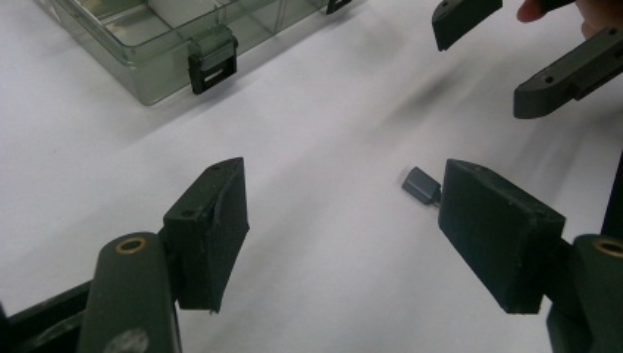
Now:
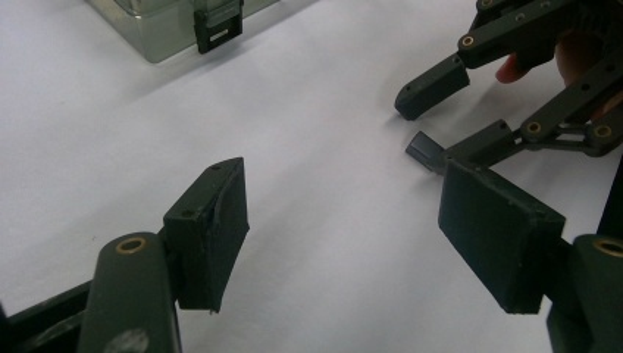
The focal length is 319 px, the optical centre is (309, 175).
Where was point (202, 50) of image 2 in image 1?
[196, 91]
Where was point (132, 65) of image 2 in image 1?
[126, 108]
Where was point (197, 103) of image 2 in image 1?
[192, 145]
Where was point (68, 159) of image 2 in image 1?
[60, 209]
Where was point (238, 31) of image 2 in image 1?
[233, 70]
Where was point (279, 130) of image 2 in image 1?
[275, 170]
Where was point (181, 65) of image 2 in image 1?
[175, 106]
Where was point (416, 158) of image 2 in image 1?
[413, 194]
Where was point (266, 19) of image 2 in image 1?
[261, 56]
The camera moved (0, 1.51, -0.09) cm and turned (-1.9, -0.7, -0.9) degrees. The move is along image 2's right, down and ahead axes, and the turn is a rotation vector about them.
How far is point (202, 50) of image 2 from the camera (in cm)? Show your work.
In image 1: (196, 91)
Lens distortion: small
Corrected for the turn = (196, 91) rotated by (1.9, 0.7, 0.9) degrees = (201, 78)
Shift in y = 78 - 50 = 28 px
Pixels from centre = 78 - 175 = -97 px
Depth = (focal length × move down - pixels from centre × move ahead) / shift = (319 × 1.51 - (-97) × (-0.09)) / 28 = (481.69 - 8.73) / 28 = 472.96 / 28 = 16.9 cm
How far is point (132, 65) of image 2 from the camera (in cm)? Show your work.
In image 1: (126, 108)
Lens distortion: small
Corrected for the turn = (126, 108) rotated by (1.9, 0.7, 0.9) degrees = (131, 95)
Shift in y = 95 - 65 = 30 px
Pixels from centre = 95 - 175 = -80 px
Depth = (focal length × move down - pixels from centre × move ahead) / shift = (319 × 1.51 - (-80) × (-0.09)) / 30 = (481.69 - 7.2) / 30 = 474.49 / 30 = 15.8 cm
